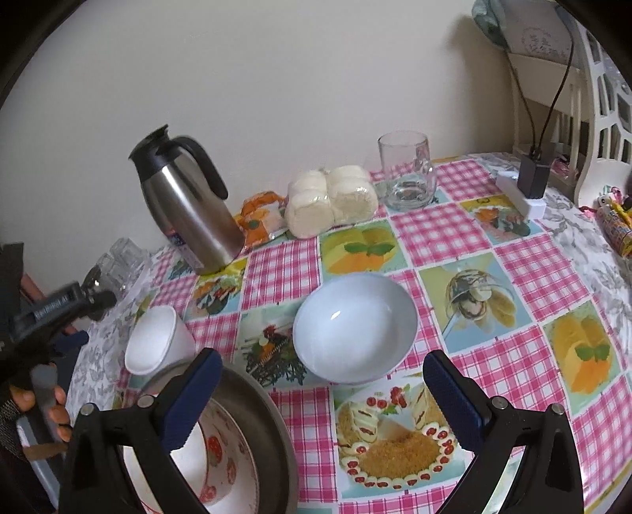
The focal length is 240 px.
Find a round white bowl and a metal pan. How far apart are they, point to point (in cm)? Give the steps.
Round white bowl: pixel (354, 331), depth ≈ 24.6 cm
Metal pan: pixel (237, 393), depth ≈ 20.7 cm
Gap in the image plane ≈ 12.8 cm
Depth gap = 24.6 - 20.7 = 3.9 cm
Straight-line distance = √(gap in the image plane² + depth gap²) = √(12.8² + 3.9²) = 13.4 cm
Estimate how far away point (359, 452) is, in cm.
17.9
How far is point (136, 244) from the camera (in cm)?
58.6
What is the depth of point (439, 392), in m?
0.086
